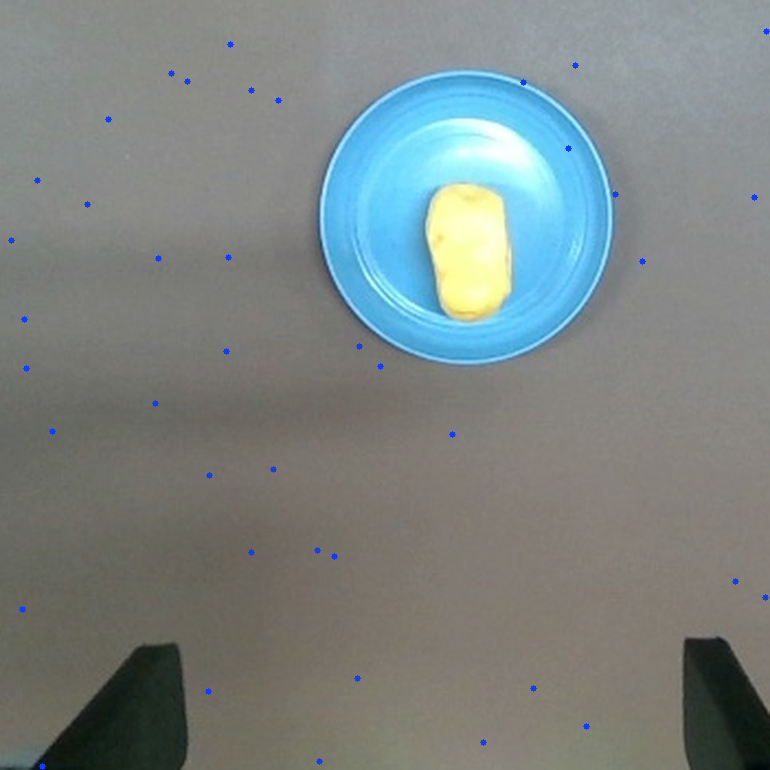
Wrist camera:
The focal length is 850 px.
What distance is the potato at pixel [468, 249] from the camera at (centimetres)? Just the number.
55
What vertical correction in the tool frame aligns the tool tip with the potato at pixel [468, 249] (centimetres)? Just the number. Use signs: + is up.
+8
